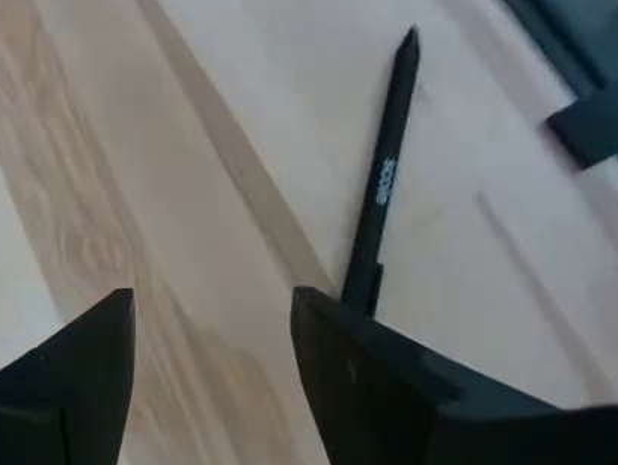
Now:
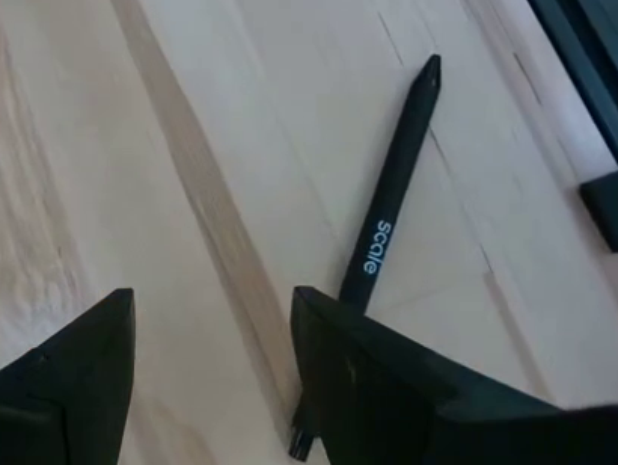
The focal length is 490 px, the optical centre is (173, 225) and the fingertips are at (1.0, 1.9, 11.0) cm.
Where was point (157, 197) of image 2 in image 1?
[195, 162]
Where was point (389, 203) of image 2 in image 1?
[391, 144]
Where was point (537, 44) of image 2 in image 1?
[497, 13]
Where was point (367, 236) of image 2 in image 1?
[375, 174]
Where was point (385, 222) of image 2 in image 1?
[389, 160]
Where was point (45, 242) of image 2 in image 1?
[105, 210]
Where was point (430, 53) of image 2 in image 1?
[410, 23]
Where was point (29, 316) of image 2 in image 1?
[95, 270]
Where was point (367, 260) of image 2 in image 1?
[378, 193]
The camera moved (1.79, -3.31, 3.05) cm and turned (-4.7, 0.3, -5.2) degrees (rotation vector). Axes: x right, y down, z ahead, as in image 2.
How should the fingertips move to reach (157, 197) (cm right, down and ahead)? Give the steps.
In image 1: (195, 162)
Lens distortion: small
Without the rotation = (195, 162) rotated by (4.7, -0.3, 5.2) degrees = (200, 123)
Disparity in y = 123 - 197 = -74 px
Pixels from centre = 123 - 225 = -102 px
Depth = (focal length · move down - pixels from centre · move ahead) / disparity = (490 · (-3.31) - (-102) · 3.05) / (-74) = (-1621.9 - (-311.1)) / (-74) = -1310.8 / (-74) = 17.7 cm
Right of the camera = (x - centre x) · depth / focal length = (157 - 173) · 17.7 / 490 = -0.6 cm
Down from the camera = (y - centre y) · depth / focal length = (197 - 225) · 17.7 / 490 = -1.0 cm
From the fingertips = (right, down, depth) - fingertips = (-0.6, -1.0, 17.7) - (1.0, 1.9, 11.0) = (-1.6, -2.9, 6.7) cm
Between the fingers? no
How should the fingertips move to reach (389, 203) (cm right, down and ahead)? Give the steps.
In image 1: (391, 144)
Lens distortion: small
Without the rotation = (391, 144) rotated by (4.7, -0.3, 5.2) degrees = (400, 123)
Disparity in y = 123 - 203 = -80 px
Pixels from centre = 123 - 225 = -102 px
Depth = (focal length · move down - pixels from centre · move ahead) / disparity = (490 · (-3.31) - (-102) · 3.05) / (-80) = (-1621.9 - (-311.1)) / (-80) = -1310.8 / (-80) = 16.4 cm
Right of the camera = (x - centre x) · depth / focal length = (389 - 173) · 16.4 / 490 = 7.2 cm
Down from the camera = (y - centre y) · depth / focal length = (203 - 225) · 16.4 / 490 = -0.7 cm
From the fingertips = (right, down, depth) - fingertips = (7.2, -0.7, 16.4) - (1.0, 1.9, 11.0) = (6.2, -2.6, 5.4) cm
Between the fingers? no
